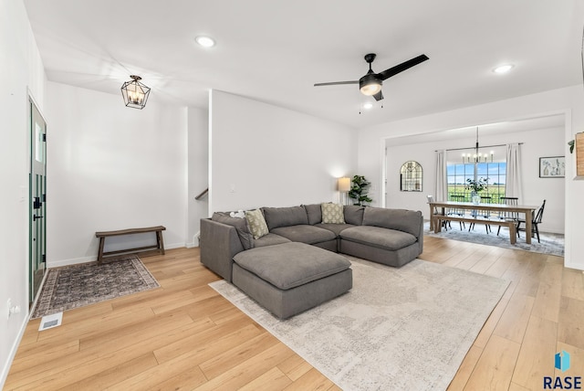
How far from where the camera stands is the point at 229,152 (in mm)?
4227

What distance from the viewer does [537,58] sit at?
2.97 meters

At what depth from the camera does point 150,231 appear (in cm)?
436

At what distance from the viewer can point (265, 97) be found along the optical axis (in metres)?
4.35

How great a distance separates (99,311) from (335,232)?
3362 mm

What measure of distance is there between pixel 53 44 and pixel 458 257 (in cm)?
633

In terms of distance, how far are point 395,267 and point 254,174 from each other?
2811mm

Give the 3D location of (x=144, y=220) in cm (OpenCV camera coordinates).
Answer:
(-272, 46, 457)

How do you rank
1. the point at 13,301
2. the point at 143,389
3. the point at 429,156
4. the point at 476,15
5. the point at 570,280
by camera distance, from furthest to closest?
the point at 429,156, the point at 570,280, the point at 476,15, the point at 13,301, the point at 143,389

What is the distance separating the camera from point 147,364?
1.76 m

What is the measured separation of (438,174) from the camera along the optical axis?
860 cm

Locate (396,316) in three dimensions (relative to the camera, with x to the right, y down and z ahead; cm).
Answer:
(100, 116, 237)

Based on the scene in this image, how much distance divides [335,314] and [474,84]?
391cm

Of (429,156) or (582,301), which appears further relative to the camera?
(429,156)

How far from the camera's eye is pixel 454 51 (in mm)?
2818

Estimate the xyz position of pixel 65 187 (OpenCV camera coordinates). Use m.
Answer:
(-3.50, -0.12, 3.83)

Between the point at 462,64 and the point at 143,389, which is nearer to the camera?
the point at 143,389

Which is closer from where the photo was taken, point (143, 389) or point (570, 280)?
point (143, 389)

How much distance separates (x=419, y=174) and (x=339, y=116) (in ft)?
16.9

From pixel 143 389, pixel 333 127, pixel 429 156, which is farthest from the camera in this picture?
pixel 429 156

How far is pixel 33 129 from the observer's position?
2633 millimetres

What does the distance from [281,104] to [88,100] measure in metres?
3.18

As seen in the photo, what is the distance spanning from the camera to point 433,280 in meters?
3.26
